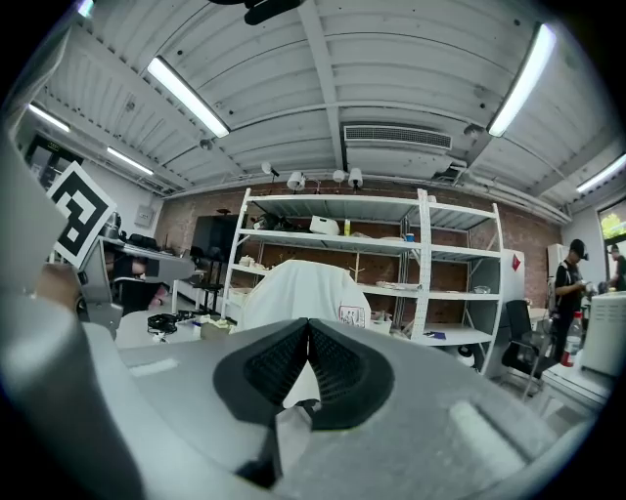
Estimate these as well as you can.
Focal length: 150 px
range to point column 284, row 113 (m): 1.4
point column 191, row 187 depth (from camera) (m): 3.1
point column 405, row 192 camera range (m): 1.8
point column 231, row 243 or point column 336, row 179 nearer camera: point column 336, row 179
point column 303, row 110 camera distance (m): 1.4
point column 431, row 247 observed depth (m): 1.1
